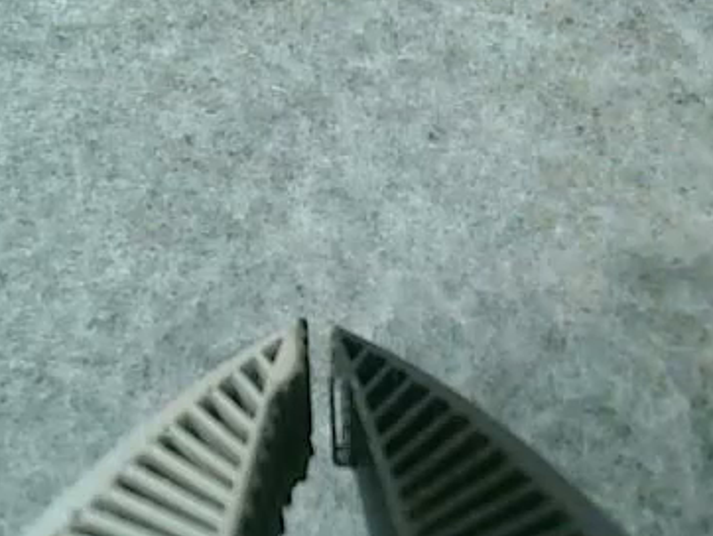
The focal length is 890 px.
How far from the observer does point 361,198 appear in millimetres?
208

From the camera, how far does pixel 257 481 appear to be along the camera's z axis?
10.2cm

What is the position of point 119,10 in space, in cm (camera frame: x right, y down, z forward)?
(-6.0, -6.5, 22.8)

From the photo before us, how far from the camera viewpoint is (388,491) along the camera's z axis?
0.101m

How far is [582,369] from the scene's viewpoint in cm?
19.0

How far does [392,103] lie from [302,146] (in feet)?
0.082

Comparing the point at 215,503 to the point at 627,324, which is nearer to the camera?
the point at 215,503

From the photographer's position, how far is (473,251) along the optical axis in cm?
20.1

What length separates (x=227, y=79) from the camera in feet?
0.722

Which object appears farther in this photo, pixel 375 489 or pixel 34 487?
pixel 34 487

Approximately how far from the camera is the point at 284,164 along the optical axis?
0.211 meters

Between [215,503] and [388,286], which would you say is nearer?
[215,503]

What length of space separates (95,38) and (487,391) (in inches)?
5.13

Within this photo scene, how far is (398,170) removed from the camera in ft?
0.688

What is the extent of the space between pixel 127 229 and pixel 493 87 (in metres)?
0.094

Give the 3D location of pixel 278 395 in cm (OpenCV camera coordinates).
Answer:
(-1.0, 1.7, 11.8)

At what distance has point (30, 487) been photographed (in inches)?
7.31

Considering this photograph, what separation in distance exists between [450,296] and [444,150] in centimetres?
3.7

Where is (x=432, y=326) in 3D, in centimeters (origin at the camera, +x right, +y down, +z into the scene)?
(1.7, 1.3, 19.5)

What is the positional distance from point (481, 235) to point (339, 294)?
0.116 ft

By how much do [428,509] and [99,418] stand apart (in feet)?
0.368
